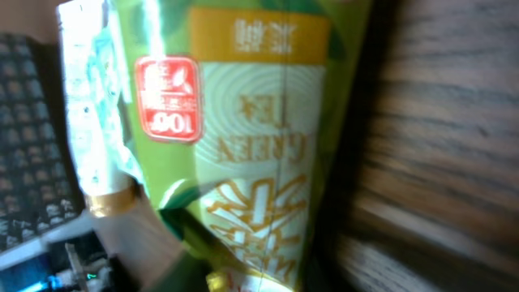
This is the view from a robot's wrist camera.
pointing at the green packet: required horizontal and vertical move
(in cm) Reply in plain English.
Aligning the claw with the green packet in the gripper's own frame takes 0.4 cm to the left and 6.3 cm up.

